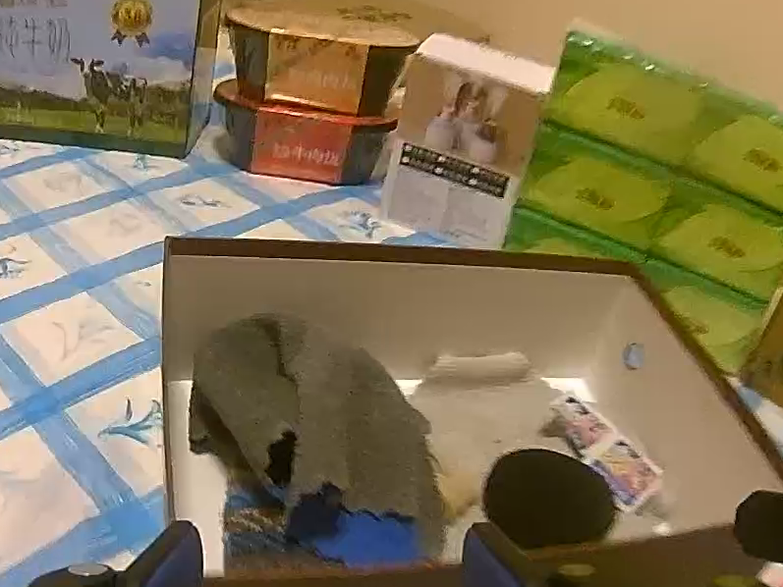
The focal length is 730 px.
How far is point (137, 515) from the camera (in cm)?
41.4
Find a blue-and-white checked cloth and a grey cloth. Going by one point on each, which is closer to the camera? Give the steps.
Blue-and-white checked cloth: pixel (7, 266), depth ≈ 58.7 cm
Grey cloth: pixel (312, 412), depth ≈ 38.8 cm
Compare the depths: 38.8 < 58.7
Closer to the camera: grey cloth
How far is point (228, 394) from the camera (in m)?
0.42
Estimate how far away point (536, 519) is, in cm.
43.4
